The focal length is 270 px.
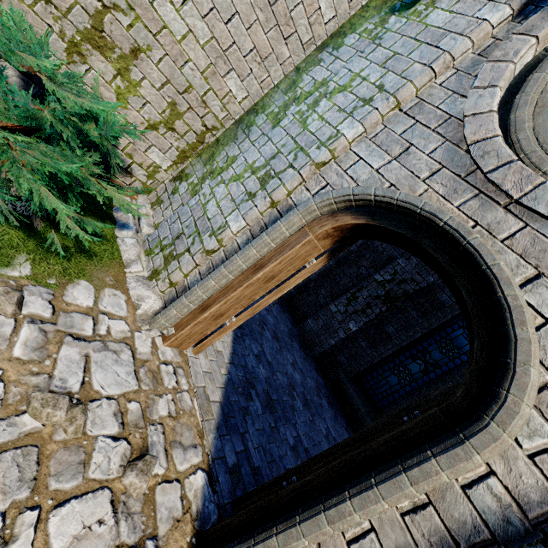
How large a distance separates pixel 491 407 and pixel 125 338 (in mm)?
2912

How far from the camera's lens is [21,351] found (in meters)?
1.97

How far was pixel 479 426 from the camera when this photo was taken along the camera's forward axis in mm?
1479

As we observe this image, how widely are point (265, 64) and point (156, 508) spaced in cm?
500

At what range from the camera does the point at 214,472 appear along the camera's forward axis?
2.59m

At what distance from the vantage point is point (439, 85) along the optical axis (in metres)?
2.53

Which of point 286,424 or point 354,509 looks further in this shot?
point 286,424

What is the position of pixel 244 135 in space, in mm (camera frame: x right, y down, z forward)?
(-419, -1961, 3885)

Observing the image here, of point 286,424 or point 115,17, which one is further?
point 286,424

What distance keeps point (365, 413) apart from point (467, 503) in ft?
18.1

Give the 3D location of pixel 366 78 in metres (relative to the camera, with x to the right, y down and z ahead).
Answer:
(0.97, -2.03, 2.85)

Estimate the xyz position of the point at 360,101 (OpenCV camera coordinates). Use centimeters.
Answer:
(87, -175, 277)

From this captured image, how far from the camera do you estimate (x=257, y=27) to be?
11.3 ft

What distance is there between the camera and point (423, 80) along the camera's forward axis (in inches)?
99.7

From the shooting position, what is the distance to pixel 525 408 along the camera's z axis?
1420 mm

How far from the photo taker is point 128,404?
2.31 metres

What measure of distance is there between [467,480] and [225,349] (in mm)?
3148

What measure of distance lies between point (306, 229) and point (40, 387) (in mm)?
2452

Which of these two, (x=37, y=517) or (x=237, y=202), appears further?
(x=237, y=202)

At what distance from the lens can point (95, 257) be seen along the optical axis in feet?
10.0

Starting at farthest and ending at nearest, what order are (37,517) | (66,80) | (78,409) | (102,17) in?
(102,17), (66,80), (78,409), (37,517)

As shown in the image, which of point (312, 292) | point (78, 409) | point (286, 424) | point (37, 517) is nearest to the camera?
point (37, 517)

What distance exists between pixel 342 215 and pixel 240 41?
2780 mm
